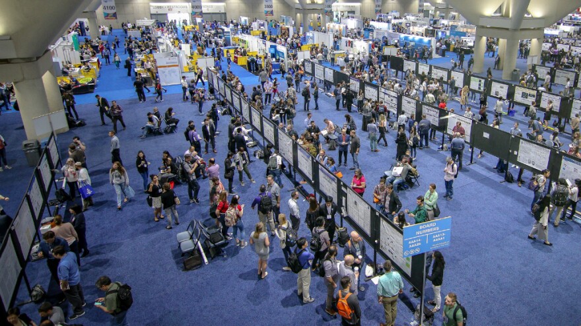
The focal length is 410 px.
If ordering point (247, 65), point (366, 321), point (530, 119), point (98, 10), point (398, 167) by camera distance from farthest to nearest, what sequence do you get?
point (98, 10)
point (247, 65)
point (530, 119)
point (398, 167)
point (366, 321)

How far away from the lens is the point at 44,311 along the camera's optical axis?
22.0 feet

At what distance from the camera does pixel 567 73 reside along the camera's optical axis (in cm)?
2567

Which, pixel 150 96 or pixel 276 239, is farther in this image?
pixel 150 96

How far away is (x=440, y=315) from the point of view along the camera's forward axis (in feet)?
27.5

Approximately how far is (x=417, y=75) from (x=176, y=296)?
23515mm

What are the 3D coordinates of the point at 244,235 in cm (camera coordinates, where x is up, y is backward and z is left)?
(-198, -1116, 125)

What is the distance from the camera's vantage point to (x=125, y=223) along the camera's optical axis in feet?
40.2

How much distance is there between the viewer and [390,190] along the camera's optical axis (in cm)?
1103

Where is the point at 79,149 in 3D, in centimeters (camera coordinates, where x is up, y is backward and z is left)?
(47, -1430, 740)

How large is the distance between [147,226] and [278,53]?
27.5m

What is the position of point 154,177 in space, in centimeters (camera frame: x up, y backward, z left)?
(-42, -1142, 380)

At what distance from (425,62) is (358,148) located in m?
29.8

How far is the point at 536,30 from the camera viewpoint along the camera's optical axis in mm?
31125

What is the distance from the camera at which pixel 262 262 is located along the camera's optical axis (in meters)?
9.49

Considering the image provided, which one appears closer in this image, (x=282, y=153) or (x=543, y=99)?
(x=282, y=153)

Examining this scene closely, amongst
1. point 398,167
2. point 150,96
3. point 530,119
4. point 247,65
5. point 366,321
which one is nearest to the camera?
point 366,321

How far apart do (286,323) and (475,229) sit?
6.25 meters

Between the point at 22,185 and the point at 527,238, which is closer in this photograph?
the point at 527,238

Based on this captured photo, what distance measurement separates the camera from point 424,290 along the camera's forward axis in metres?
8.17

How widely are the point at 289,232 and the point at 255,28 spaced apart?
56.9 m

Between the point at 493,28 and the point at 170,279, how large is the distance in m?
31.8

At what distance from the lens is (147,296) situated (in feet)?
30.0
